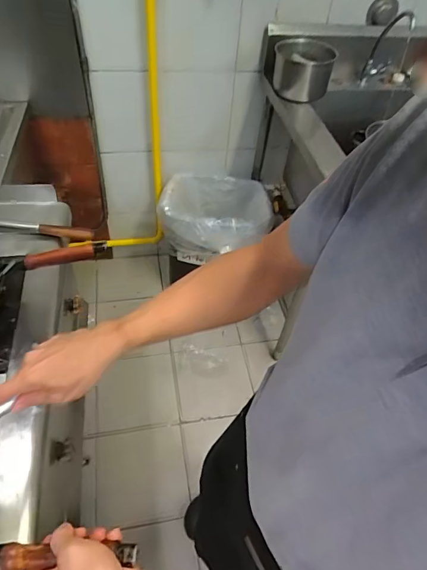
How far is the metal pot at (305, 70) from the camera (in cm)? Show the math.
Opposite edges: (274, 56), (338, 56)
Actual size ~ 20.9 cm
Size in the image = 338 - 274 = 64 px
Focal length ~ 400 px
Distance from the camera = focal length * actual size / size in the image = 400 * 20.9 / 64 = 130.6 cm
